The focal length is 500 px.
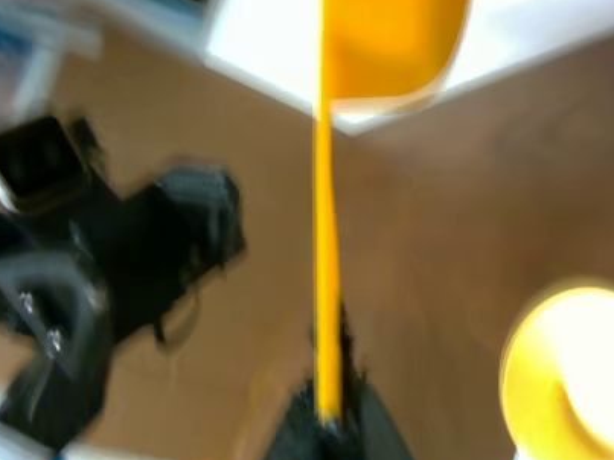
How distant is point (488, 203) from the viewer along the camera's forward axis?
22.39 inches

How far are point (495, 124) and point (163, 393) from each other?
2.650ft

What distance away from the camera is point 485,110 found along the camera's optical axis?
64.0 cm

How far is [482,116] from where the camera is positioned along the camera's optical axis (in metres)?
0.638

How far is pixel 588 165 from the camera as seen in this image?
455 mm

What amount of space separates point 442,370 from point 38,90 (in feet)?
2.795

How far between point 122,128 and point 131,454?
25.78 inches

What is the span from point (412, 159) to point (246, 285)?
46.0 cm

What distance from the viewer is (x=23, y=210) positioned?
25.2 cm

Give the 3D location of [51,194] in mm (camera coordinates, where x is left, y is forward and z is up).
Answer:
(132, 258, 18)

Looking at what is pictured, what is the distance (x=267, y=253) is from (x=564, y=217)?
0.683m

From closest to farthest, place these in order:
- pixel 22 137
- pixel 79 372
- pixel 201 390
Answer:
pixel 79 372 < pixel 22 137 < pixel 201 390

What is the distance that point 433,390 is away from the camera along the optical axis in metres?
0.545

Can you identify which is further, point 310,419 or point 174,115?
point 174,115

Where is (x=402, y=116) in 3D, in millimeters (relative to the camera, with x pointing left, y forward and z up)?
(-167, 856, 196)

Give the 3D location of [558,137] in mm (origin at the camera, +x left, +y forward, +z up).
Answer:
(-259, 502, 95)

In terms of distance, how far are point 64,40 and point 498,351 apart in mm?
902

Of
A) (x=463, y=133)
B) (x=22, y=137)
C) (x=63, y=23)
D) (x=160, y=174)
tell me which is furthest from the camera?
(x=63, y=23)

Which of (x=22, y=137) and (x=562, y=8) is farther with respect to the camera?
(x=562, y=8)

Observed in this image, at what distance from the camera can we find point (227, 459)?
106.1 centimetres

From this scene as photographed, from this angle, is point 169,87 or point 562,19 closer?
point 562,19

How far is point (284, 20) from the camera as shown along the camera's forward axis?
0.755 m

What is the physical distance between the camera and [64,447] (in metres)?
0.325
